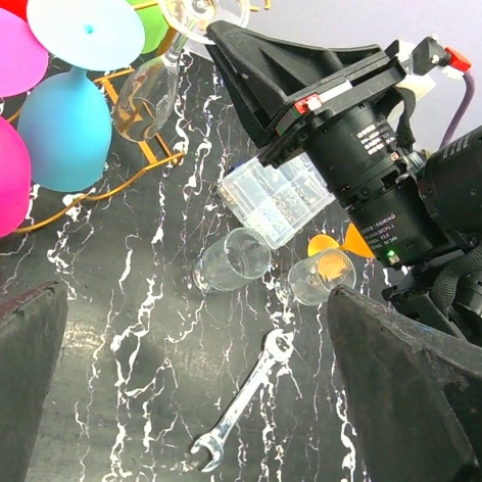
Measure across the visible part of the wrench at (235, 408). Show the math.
True span ≈ 19.9 cm
Edge pixels: (208, 450), (285, 335)
Span in pixels = √((285 − 208)² + (450 − 335)²) = 138 px
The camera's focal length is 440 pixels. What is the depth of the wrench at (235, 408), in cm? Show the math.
Depth = focal length × true span / span in pixels = 440 × 19.9 / 138 = 63.4 cm
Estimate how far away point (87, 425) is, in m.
0.52
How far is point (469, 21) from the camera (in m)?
0.67
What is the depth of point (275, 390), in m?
0.63
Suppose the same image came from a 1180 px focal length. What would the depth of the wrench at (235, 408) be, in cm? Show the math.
Depth = focal length × true span / span in pixels = 1180 × 19.9 / 138 = 170.2 cm
